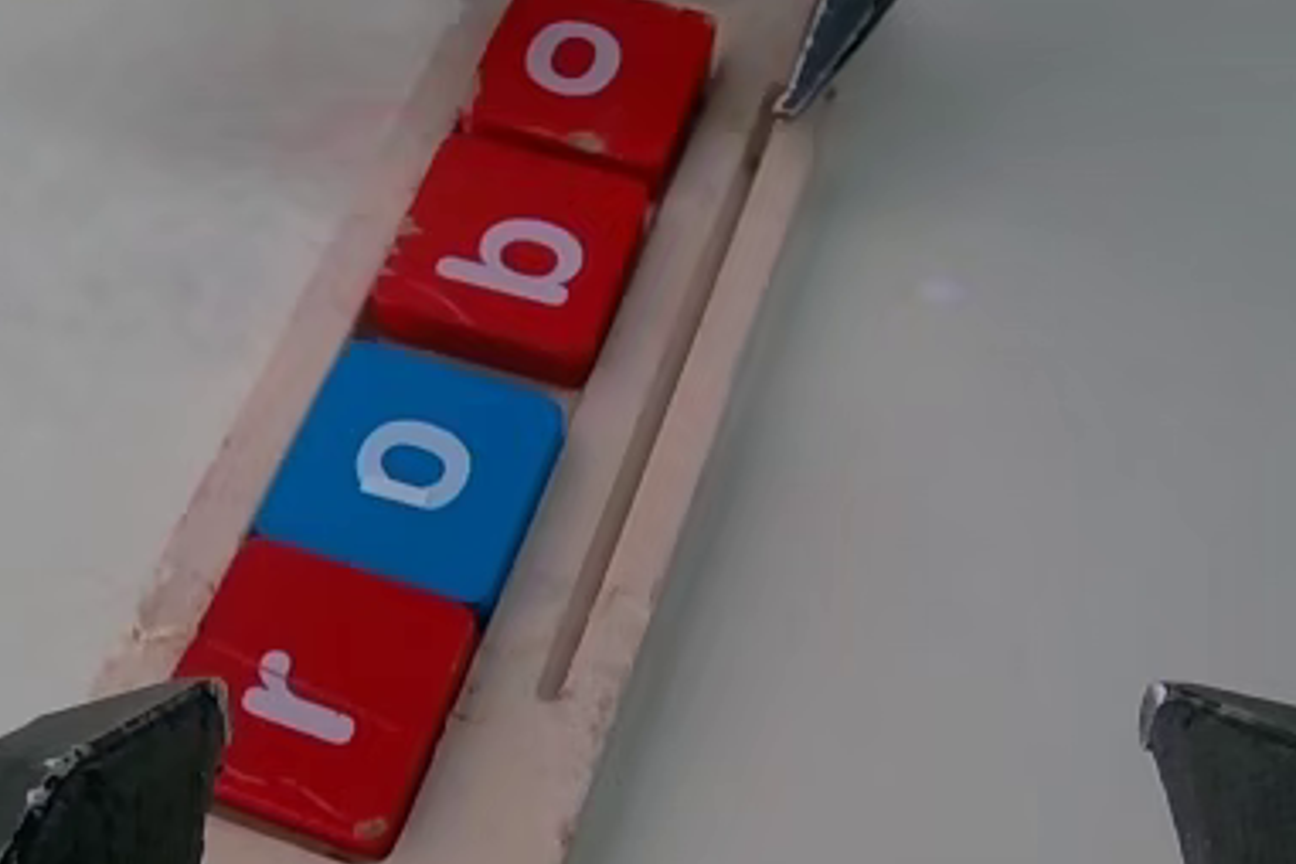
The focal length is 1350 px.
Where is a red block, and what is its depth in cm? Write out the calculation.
Position in the image: (345, 665)
Edges: (262, 818), (360, 572)
Size in pixels = sqrt((360 - 262)^2 + (818 - 572)^2) = 265 px
True size: about 3.2 cm
Distance = focal length * true size / size in pixels = 1350 * 3.2 / 265 = 16.3 cm
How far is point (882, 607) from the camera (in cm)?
17.6
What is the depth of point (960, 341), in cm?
19.4
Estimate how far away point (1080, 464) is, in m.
0.186
